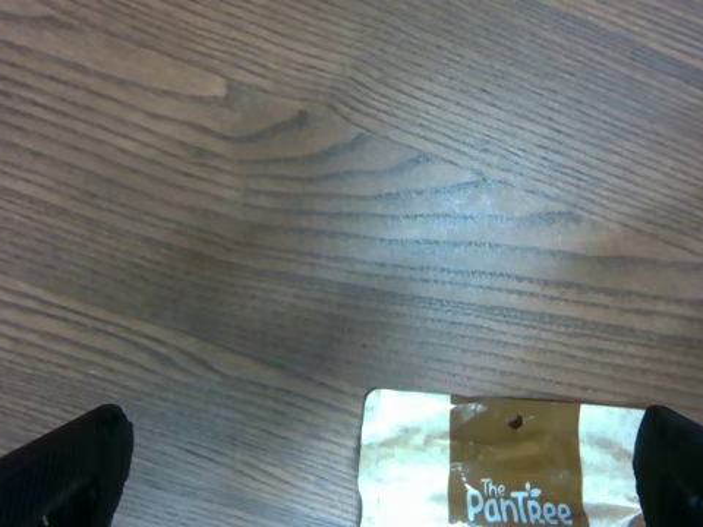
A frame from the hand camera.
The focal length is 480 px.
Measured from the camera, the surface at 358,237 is 24 centimeters away.
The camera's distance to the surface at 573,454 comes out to 25 centimeters.
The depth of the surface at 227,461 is 25 centimeters.
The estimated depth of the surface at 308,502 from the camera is 25 centimeters.
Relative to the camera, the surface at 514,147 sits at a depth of 24 centimeters.
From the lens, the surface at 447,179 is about 24 centimeters away.
